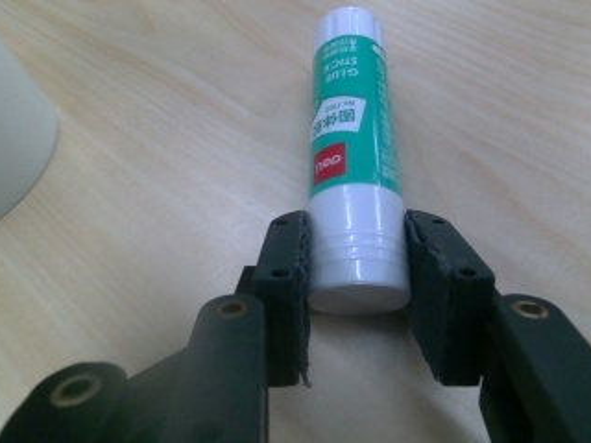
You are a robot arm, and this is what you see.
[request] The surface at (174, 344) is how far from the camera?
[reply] Close to 10.9 centimeters.
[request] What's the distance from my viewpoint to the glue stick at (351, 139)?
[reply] Looks like 9.3 centimeters.
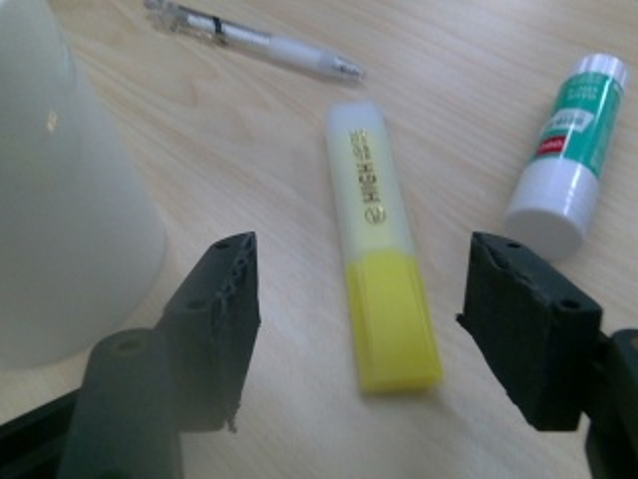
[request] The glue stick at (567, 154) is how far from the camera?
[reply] Close to 14.7 centimeters.
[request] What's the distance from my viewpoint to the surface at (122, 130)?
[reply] Looks like 20.6 centimeters.
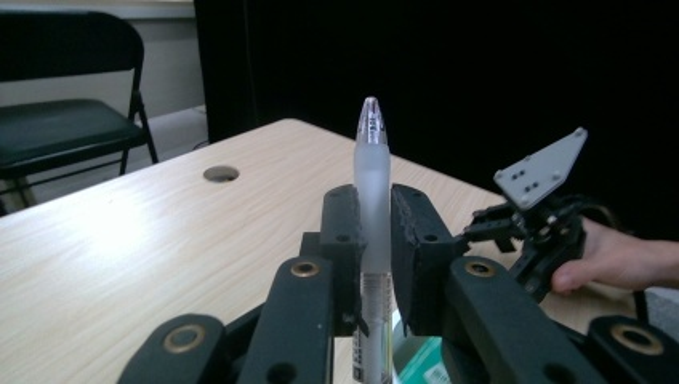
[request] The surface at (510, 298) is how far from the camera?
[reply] Close to 6.2 centimeters.
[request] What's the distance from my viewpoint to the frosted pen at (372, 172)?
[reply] Looks like 9.9 centimeters.
